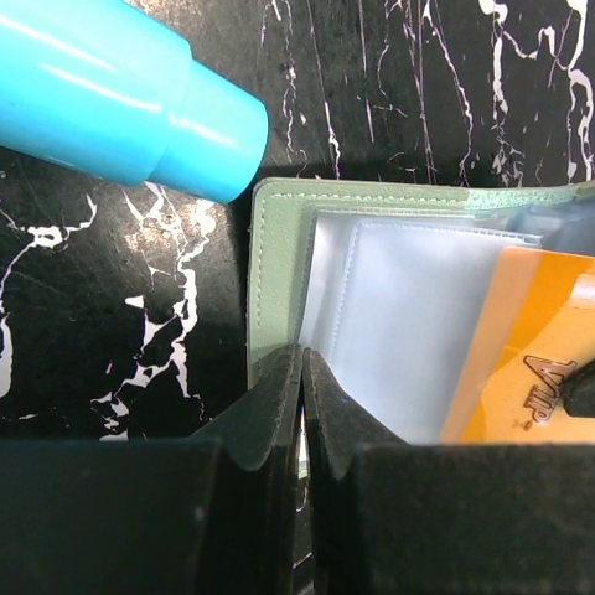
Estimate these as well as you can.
(1) Sweeping your gaze up the frame from its lower edge, which would you notice first, the blue cylinder seen at 81,87 or the orange credit card seen at 553,322?
Solution: the orange credit card
(2) If the blue cylinder seen at 81,87 is towed to the left on screen, is it being pulled toward the orange credit card seen at 553,322?
Solution: no
(3) If the blue cylinder seen at 81,87 and the orange credit card seen at 553,322 got mixed up and traded places, where would the blue cylinder seen at 81,87 sit relative to the orange credit card seen at 553,322 afterward, right or left?
Solution: right
(4) Reading the photo as a north-up map, which of the blue cylinder seen at 81,87 or the orange credit card seen at 553,322 would you reach first when walking in from its southern edge?
Solution: the orange credit card
